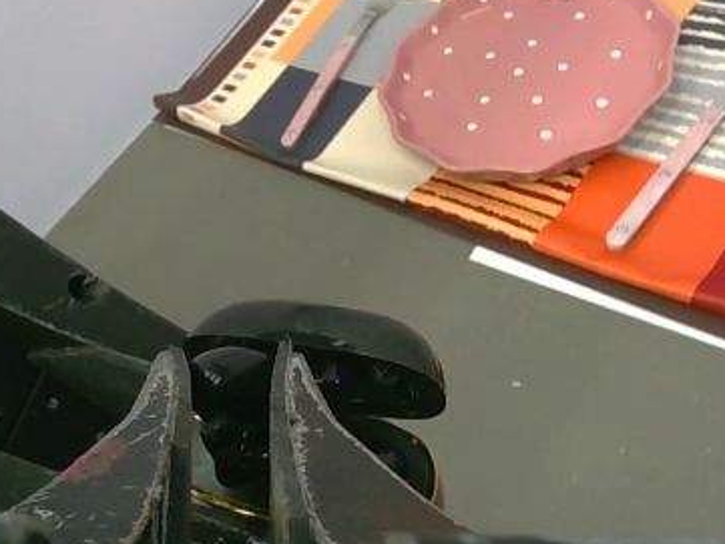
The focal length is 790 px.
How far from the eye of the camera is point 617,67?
54.1 cm

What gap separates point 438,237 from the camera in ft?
1.71

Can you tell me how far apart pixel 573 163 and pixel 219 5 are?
1.332ft

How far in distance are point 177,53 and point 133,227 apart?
20.9cm

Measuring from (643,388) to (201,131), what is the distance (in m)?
0.40

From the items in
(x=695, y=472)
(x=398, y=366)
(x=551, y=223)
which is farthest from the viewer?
(x=551, y=223)

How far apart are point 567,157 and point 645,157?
49 millimetres

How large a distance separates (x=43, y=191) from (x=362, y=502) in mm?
658

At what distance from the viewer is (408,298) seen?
501 millimetres

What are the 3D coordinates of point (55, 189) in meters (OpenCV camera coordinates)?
(-0.275, -0.074, 0.677)

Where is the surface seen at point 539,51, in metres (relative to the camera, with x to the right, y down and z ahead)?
(0.122, -0.155, 0.572)

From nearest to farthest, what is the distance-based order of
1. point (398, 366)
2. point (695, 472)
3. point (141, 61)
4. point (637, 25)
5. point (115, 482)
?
point (115, 482), point (398, 366), point (695, 472), point (637, 25), point (141, 61)

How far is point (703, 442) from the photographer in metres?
0.41

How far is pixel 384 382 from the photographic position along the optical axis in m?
0.15

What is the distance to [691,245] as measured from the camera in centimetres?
46.1

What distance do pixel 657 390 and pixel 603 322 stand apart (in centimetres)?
4.8

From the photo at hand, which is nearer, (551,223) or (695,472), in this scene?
(695,472)

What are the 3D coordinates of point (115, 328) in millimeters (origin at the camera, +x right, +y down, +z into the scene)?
(-56, 13, 173)

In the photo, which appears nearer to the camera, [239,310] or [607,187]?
[239,310]

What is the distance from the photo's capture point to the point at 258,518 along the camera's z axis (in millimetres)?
151

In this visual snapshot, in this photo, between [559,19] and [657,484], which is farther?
[559,19]

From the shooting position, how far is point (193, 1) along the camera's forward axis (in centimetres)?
72.4

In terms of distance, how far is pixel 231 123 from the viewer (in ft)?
2.09
